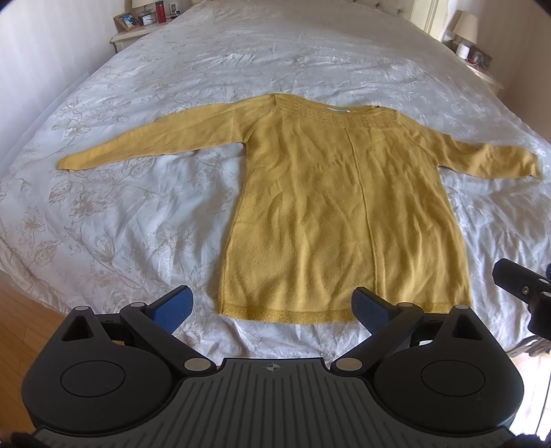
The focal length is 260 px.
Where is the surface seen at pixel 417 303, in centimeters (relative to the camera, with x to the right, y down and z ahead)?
(21.0, 10.7, 31.4)

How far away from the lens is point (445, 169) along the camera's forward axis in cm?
44.2

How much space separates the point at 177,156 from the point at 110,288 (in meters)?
0.26

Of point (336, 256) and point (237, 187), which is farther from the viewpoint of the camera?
point (237, 187)

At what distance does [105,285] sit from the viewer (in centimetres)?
30.3

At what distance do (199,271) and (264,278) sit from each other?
0.09 m

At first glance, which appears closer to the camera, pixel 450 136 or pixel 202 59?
pixel 450 136

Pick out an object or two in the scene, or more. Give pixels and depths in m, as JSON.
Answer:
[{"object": "mustard-yellow long-sleeved sweater", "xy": [344, 214], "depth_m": 0.366}]

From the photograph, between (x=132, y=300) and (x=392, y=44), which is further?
(x=392, y=44)

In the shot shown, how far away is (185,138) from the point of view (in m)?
0.45

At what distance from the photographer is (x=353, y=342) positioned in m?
0.29

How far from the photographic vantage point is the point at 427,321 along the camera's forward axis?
8.2 cm

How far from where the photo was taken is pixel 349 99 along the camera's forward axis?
54.4cm

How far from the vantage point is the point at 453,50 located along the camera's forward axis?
114.5 centimetres

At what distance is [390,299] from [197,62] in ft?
2.59

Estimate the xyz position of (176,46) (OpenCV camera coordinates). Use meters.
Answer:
(-0.356, -0.682, 0.731)

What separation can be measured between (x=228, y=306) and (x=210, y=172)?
220 millimetres

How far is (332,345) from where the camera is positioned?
292 mm
